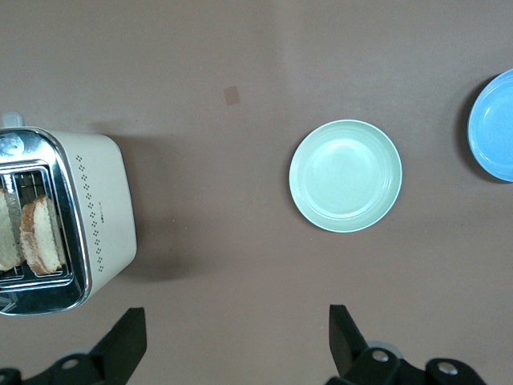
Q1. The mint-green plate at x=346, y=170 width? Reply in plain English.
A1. The width across the mint-green plate at x=346, y=170 works out to 19.9 cm.

